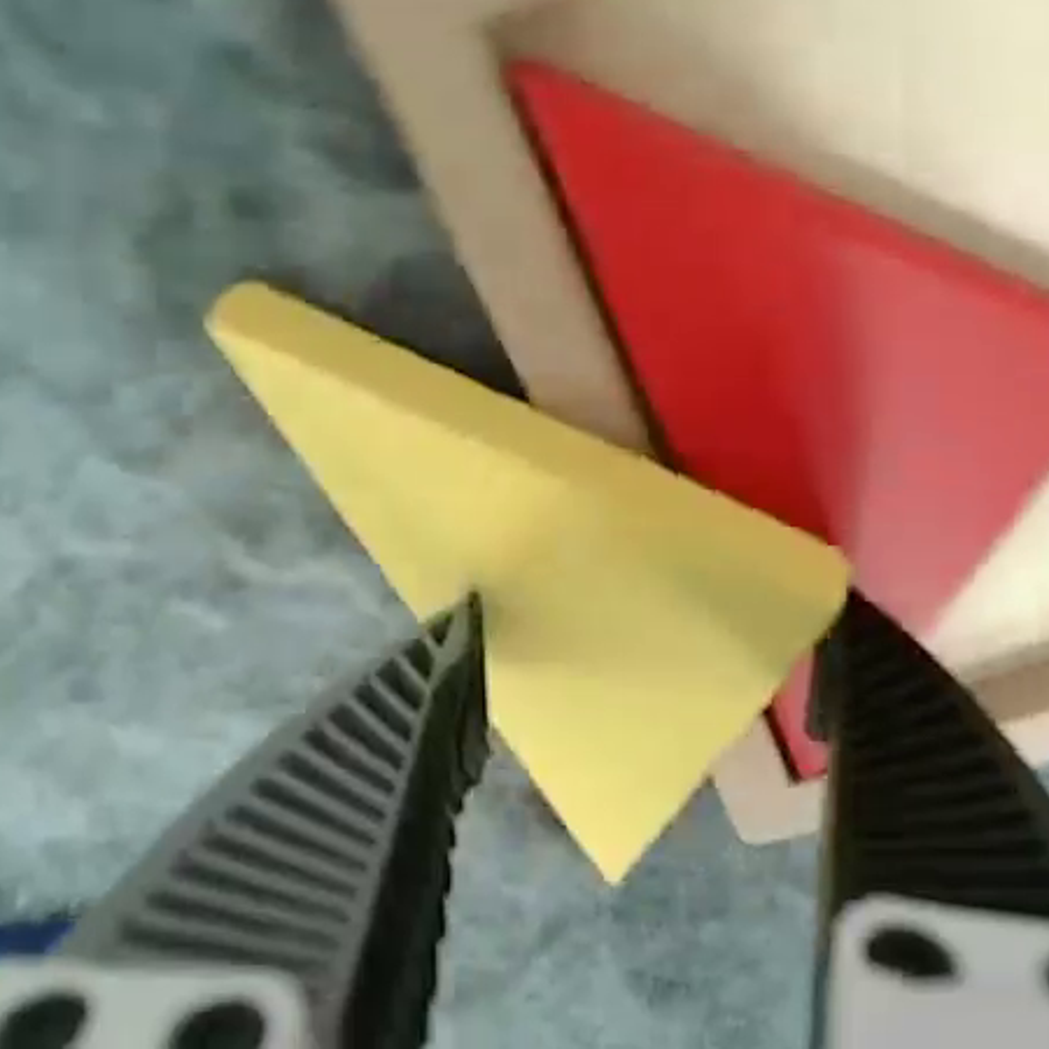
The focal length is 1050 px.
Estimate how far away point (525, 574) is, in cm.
11.4
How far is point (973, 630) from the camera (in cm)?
13.7
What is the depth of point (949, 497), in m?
0.116
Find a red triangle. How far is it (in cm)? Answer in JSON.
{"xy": [838, 371], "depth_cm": 10.7}
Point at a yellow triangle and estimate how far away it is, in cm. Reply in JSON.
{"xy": [555, 560], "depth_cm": 11.1}
